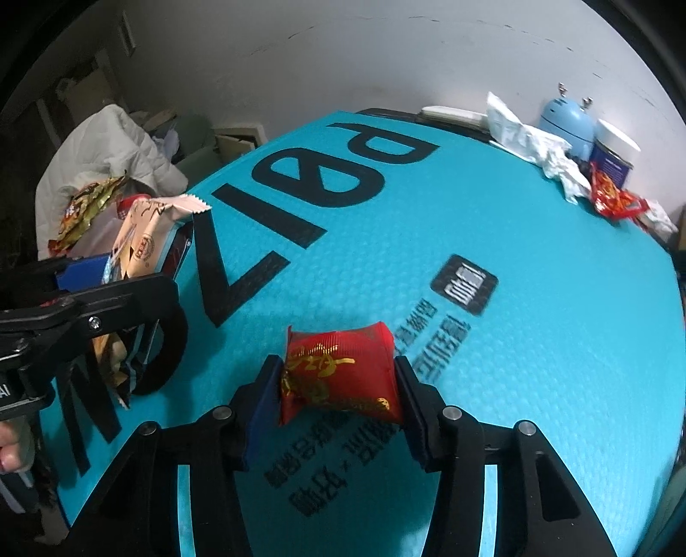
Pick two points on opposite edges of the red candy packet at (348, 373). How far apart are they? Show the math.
True span ≈ 4.6 cm
Opposite edges: (282, 373), (395, 373)
Span in the image = 395 − 282 = 113 px
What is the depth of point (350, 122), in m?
0.34
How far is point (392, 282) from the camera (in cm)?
16.5
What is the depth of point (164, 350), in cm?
15.8
